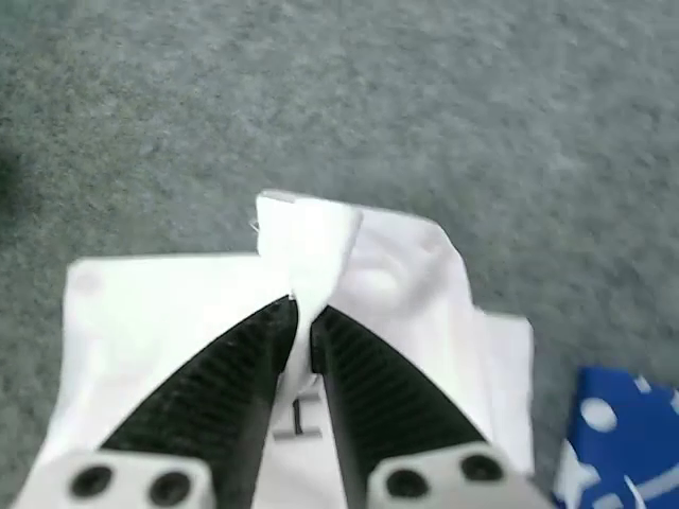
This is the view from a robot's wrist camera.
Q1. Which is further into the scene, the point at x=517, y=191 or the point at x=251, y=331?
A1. point at x=517, y=191

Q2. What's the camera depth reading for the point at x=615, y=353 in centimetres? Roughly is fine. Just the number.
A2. 21

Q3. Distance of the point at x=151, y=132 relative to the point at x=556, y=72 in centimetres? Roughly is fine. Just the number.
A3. 18

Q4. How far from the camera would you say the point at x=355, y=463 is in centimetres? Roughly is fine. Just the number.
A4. 8

